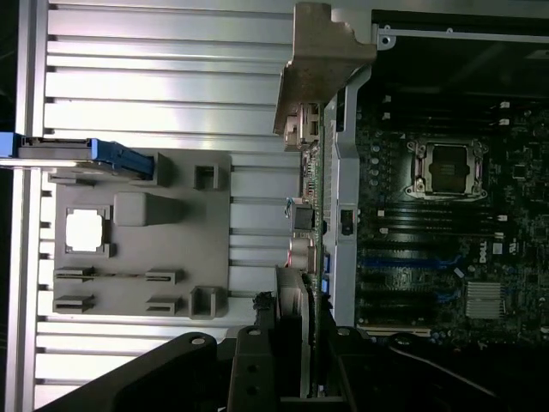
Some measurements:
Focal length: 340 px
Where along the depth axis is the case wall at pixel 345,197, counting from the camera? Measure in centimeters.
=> ~26.1 cm.
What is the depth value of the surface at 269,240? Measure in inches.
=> ~16.8 in.
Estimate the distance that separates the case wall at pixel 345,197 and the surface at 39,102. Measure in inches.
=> ~16.2 in.
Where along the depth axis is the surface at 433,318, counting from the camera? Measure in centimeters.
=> ~41.1 cm.
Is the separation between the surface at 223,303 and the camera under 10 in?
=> No.
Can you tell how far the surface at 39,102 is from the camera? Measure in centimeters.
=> ~42.7 cm.
